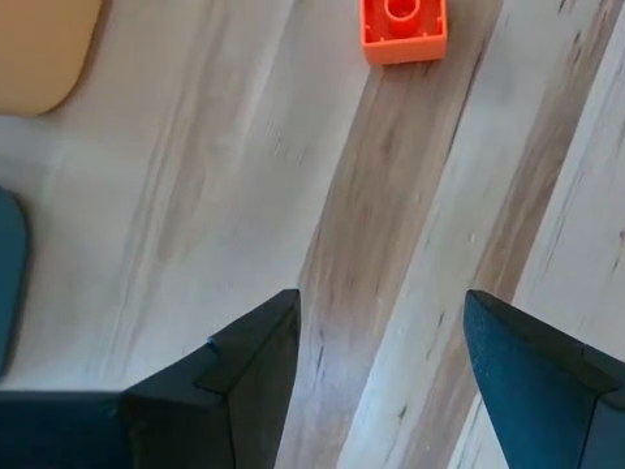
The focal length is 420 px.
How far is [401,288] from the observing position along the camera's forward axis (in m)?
0.178

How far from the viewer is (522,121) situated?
0.543 feet

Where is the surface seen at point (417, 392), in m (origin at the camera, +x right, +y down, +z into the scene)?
(0.045, 0.068, 0.176)

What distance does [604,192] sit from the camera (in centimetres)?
15.7

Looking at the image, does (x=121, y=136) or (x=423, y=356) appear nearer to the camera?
(x=423, y=356)

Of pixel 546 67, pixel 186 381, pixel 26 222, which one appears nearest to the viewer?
pixel 186 381

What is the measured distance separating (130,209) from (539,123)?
7.47 inches

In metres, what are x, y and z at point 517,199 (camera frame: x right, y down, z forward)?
(0.084, -0.014, 0.166)

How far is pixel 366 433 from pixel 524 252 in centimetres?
10.3

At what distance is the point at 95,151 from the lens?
0.218m

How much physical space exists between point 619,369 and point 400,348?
0.392 feet

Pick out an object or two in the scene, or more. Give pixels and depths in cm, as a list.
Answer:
- red-orange block [402,30]: 16.2 cm

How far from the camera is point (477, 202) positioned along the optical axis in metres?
0.170

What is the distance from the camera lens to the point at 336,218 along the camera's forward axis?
7.33 inches

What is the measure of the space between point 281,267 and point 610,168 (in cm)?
14.2

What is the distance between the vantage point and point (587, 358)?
0.066 meters

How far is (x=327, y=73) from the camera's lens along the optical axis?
187 mm

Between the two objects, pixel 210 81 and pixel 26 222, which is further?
pixel 26 222
